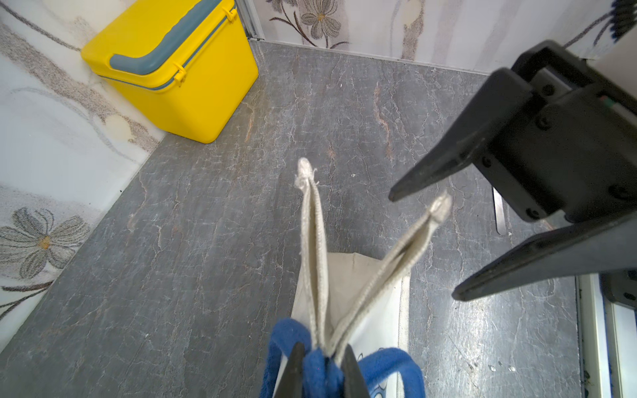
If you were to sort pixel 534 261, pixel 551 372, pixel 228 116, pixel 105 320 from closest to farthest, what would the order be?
pixel 534 261
pixel 551 372
pixel 105 320
pixel 228 116

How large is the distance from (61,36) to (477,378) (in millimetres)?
638

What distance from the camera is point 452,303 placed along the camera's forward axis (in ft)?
0.896

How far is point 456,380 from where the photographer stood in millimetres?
249

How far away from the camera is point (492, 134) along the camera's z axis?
121 millimetres

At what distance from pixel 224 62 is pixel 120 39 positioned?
0.436 feet

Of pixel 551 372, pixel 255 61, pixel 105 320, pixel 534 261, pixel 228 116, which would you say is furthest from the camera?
pixel 255 61

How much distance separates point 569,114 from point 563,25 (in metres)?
0.419

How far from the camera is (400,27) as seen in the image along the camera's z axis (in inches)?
16.20

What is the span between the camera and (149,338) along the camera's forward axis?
29.0 cm

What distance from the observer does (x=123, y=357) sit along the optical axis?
28.6 cm

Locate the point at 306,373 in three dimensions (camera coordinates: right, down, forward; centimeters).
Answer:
(-0.6, 5.3, 7.1)

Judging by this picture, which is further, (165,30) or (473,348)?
(165,30)

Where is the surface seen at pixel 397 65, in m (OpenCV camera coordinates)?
(0.140, -0.231, 0.423)

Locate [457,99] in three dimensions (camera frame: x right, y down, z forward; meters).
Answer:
(0.232, -0.158, 0.388)

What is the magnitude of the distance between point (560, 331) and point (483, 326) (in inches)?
3.31

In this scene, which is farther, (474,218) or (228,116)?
(228,116)

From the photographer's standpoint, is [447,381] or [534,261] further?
[447,381]

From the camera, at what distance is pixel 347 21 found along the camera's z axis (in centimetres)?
43.0

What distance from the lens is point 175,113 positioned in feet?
1.084

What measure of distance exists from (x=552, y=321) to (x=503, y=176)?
248 mm

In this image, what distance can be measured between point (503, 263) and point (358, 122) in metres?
0.319

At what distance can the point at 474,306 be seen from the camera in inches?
10.65
